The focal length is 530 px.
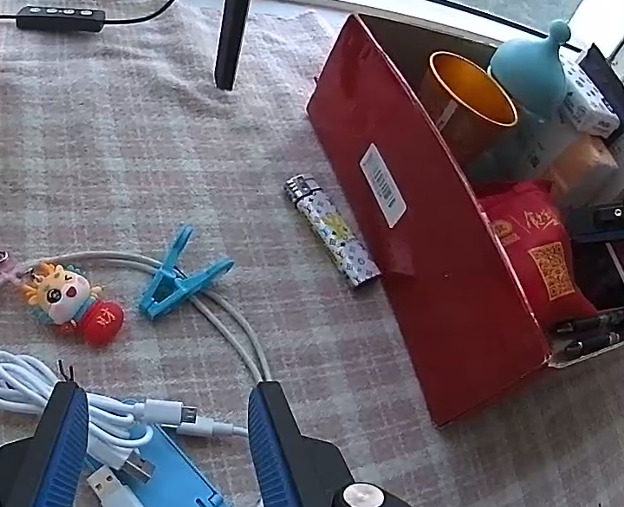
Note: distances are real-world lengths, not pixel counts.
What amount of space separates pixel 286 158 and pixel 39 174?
0.533 ft

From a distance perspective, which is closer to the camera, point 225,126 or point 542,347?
point 542,347

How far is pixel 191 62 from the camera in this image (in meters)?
0.377

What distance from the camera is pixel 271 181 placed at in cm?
33.9

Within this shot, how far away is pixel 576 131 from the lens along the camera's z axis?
38.6cm

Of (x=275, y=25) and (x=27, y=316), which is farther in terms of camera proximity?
(x=275, y=25)

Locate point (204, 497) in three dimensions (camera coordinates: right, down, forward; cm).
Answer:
(-4.2, 10.6, 21.0)

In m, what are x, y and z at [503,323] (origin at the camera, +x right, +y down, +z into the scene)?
(0.092, 0.032, 0.240)

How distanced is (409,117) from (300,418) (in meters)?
0.171

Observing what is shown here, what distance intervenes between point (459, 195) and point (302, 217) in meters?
0.107

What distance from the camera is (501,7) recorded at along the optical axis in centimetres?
65.8

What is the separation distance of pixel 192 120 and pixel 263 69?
98 mm

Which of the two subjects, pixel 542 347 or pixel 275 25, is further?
pixel 275 25

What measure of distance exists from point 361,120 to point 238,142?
84mm

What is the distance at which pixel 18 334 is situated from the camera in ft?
0.716

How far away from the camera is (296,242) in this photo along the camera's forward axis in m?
0.318

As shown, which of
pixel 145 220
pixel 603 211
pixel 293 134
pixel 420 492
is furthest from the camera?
pixel 293 134

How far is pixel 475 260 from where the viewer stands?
0.256 metres

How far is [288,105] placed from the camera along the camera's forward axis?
0.393m

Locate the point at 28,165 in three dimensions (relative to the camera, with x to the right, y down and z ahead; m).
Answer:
(-0.162, -0.053, 0.273)

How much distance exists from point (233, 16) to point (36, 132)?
16.1cm

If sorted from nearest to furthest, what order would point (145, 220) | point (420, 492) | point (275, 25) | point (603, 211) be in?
point (420, 492), point (145, 220), point (603, 211), point (275, 25)

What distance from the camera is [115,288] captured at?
25.3 cm
